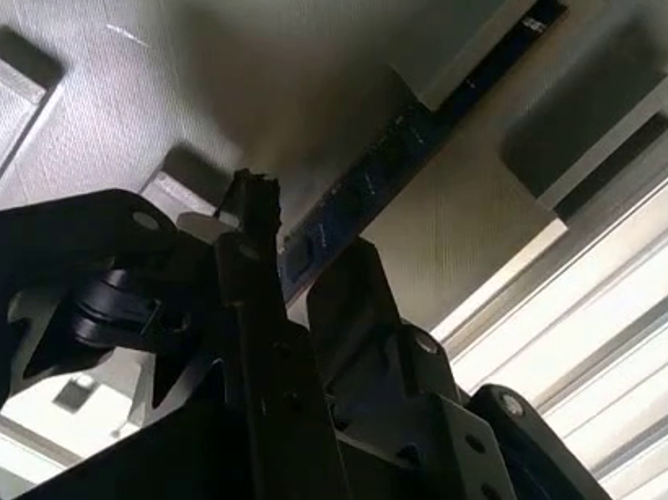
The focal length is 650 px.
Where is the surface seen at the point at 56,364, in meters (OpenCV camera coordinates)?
(-0.041, 0.017, 0.092)

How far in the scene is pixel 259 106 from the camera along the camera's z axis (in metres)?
0.15

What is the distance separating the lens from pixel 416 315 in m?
0.18

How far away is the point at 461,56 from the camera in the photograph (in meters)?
0.13

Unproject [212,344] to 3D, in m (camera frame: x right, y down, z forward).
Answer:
(-0.018, 0.014, 0.095)

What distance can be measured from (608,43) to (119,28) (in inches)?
4.25

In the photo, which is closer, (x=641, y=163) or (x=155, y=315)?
(x=155, y=315)

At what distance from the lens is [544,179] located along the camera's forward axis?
0.485 feet

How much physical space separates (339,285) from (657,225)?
0.10 meters

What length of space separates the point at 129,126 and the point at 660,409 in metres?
0.19

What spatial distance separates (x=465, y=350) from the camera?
20.1cm

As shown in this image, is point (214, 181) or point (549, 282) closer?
point (214, 181)

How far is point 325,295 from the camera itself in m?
0.14

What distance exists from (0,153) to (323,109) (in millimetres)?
77

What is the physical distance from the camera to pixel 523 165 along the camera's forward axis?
6.24 inches

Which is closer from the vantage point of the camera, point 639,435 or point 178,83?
point 178,83

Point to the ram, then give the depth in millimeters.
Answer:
(393, 183), 141 millimeters

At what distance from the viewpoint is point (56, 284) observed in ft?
0.28
